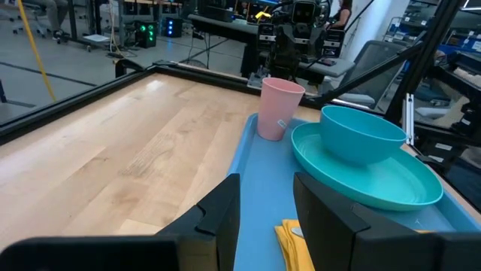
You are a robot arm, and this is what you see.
Is the blue bowl at (363, 138) closer to the image's right edge than to its left edge?
[a] no
[b] yes
=> b
If the blue bowl at (363, 138) were knocked straight sideways toward the farther of the photo's left and right edges, which edge would it head for, right or left?
[a] left
[b] right
=> a
